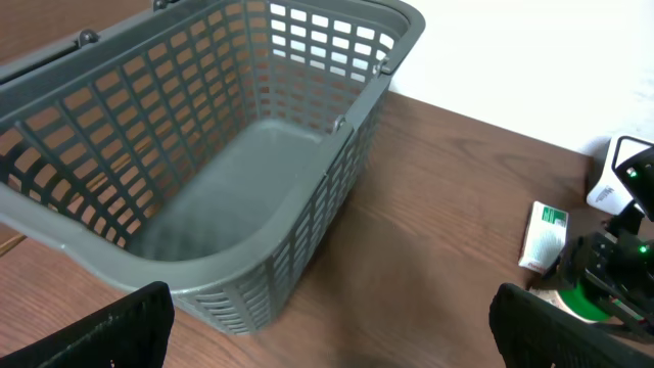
Input: Is pixel <485, 196> set back farther from the camera than pixel <527, 123>? True or false?
Output: false
Input: How much distance separates the camera from pixel <428, 224>?
Output: Approximately 0.537 metres.
Input: What's the range from the camera to pixel <205, 118>?
Output: Looks like 0.506 metres.
Input: quick check: pixel <458, 64> or pixel <40, 23> closer to cam?
Output: Closer: pixel <40, 23>
Input: How far into the scene is pixel <322, 323>, counting from the camera?
Output: It's roughly 0.432 metres from the lens.
